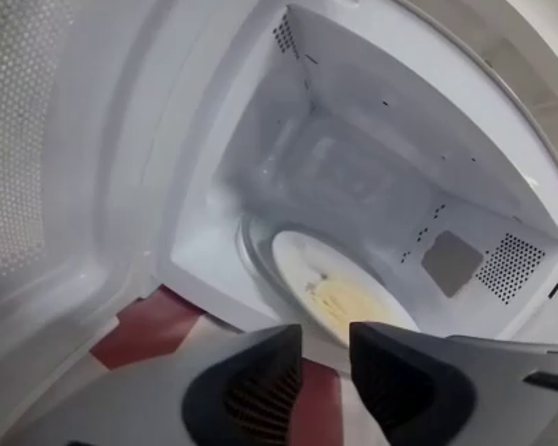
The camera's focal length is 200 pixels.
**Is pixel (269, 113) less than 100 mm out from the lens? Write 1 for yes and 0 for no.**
0

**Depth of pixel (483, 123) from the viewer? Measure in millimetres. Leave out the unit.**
72

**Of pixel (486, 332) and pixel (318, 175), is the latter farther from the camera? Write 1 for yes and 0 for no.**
1

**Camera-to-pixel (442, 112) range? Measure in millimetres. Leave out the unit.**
90

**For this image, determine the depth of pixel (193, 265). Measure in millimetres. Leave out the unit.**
149

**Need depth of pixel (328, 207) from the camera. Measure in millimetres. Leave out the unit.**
365

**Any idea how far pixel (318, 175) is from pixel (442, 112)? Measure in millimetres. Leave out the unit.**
265

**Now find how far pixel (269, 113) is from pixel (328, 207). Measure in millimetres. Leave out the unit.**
206

